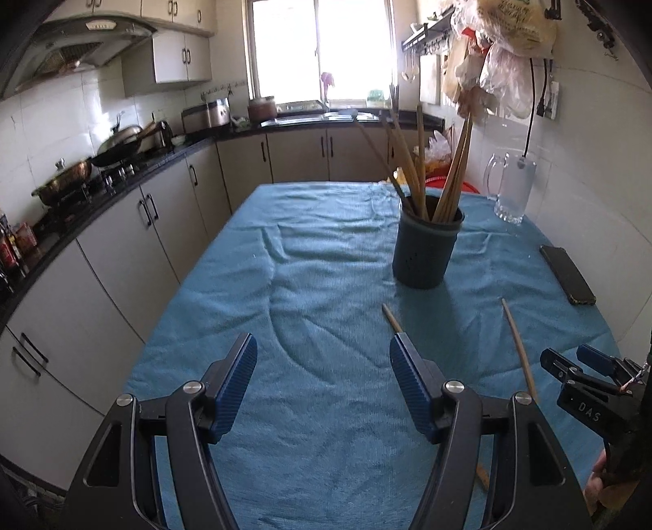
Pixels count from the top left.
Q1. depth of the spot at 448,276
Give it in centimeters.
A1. 32.7

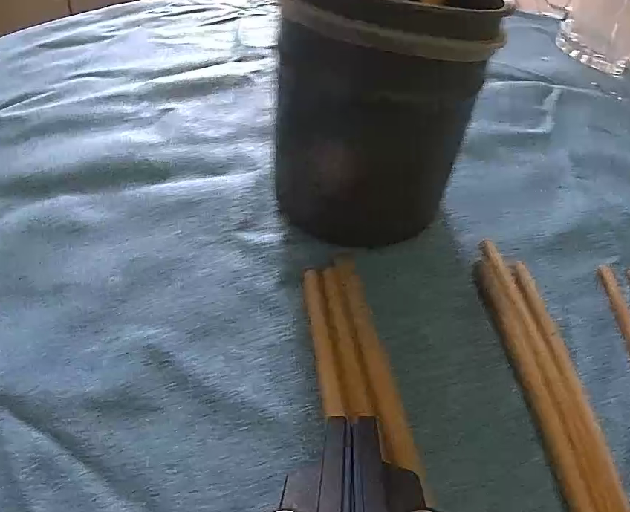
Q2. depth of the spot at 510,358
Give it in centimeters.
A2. 15.1

